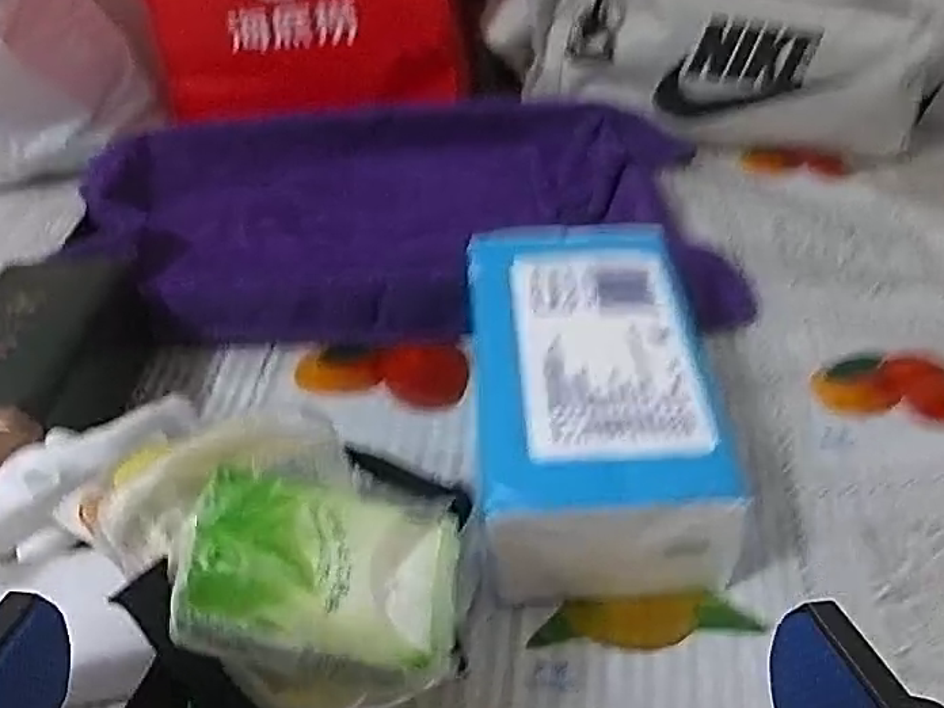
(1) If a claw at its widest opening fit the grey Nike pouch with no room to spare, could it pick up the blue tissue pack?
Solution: yes
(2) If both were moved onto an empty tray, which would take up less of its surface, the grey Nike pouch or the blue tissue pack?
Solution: the blue tissue pack
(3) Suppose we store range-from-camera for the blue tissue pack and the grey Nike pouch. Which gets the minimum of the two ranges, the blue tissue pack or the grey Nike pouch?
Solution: the blue tissue pack
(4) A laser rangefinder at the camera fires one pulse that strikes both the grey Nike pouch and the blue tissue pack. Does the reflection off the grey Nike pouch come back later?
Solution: yes
